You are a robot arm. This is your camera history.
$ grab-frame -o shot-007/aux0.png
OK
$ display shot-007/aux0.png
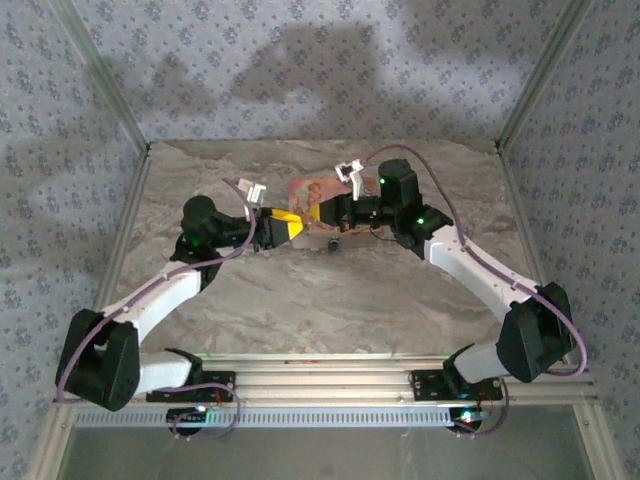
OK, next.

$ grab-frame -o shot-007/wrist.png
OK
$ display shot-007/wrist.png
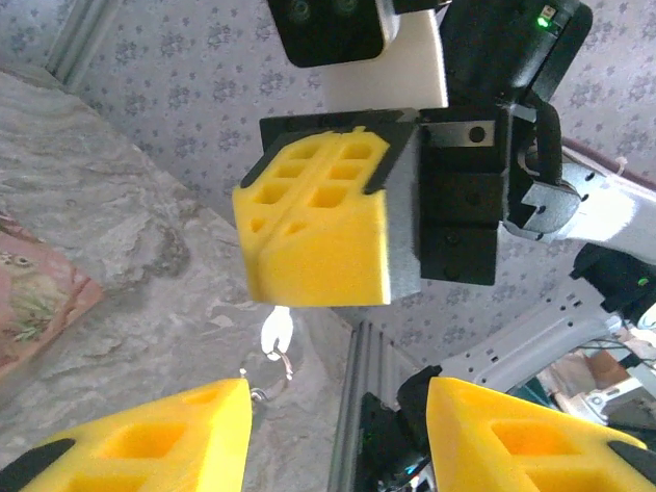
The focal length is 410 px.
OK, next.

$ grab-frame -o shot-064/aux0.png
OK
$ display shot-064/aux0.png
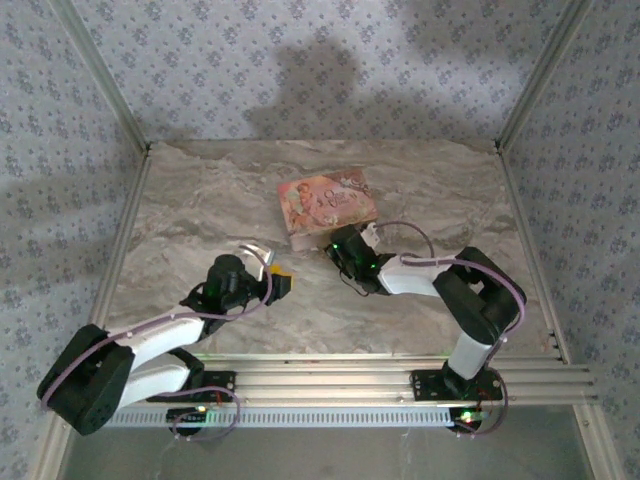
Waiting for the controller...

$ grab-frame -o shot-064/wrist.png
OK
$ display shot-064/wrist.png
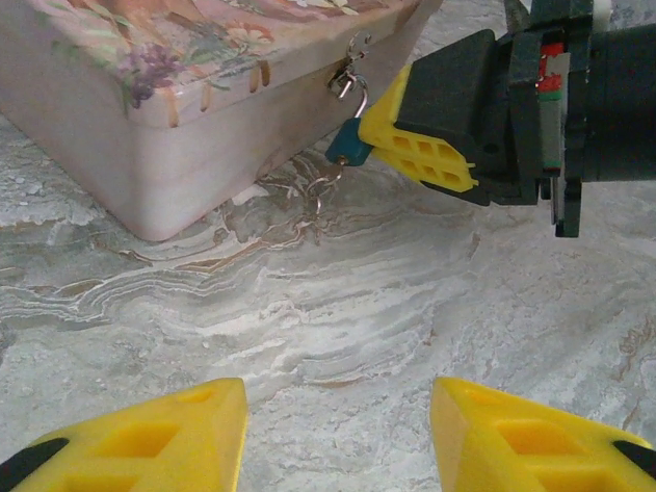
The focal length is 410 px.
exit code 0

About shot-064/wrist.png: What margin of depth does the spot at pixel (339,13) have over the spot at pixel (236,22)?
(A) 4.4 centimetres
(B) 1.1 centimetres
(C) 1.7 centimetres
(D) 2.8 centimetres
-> D
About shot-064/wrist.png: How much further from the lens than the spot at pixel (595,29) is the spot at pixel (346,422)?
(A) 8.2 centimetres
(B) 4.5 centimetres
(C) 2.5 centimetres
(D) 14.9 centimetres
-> B
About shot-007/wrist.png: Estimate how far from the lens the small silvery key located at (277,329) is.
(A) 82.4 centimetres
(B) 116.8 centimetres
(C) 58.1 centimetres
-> C
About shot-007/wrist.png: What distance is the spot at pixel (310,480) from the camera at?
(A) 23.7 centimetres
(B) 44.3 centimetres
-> B
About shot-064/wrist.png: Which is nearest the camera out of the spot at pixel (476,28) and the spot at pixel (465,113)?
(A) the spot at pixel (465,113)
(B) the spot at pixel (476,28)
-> A
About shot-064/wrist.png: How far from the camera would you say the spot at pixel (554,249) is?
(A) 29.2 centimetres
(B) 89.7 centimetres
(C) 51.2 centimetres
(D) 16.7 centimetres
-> A
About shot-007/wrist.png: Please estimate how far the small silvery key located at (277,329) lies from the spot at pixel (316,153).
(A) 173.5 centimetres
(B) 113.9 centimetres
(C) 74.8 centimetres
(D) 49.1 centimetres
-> D
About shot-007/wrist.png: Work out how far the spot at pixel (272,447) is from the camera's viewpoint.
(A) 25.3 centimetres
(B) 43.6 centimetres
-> B
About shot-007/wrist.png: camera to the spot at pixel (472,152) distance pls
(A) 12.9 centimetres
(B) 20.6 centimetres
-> A
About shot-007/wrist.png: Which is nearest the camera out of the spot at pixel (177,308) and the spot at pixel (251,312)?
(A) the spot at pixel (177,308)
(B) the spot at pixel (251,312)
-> A
